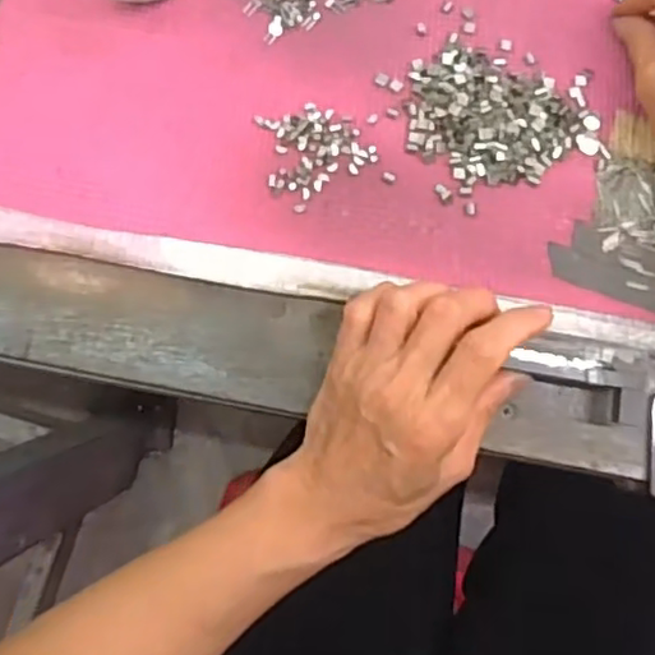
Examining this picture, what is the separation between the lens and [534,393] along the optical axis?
0.415 m

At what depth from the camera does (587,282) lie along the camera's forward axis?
16.19 inches

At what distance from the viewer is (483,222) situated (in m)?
0.413

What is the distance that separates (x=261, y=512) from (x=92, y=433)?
0.645 meters

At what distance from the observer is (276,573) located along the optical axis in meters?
0.390

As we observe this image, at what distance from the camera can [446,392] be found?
13.88 inches

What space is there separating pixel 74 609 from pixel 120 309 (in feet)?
0.463

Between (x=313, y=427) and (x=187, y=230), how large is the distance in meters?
0.121

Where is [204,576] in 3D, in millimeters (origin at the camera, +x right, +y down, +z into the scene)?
(-57, 111, 385)

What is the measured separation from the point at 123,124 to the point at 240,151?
0.069 m

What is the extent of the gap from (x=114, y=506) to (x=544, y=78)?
839 millimetres

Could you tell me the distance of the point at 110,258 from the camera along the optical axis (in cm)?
41.3

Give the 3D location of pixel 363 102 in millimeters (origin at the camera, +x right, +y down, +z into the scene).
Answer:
(20, -129, 420)

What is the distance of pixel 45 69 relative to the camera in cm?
42.1

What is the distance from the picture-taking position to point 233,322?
41.9cm

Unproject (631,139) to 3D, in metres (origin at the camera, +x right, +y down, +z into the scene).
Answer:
(0.171, -0.107, 0.417)

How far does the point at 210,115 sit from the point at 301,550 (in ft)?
0.754

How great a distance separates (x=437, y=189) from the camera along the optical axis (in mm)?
414
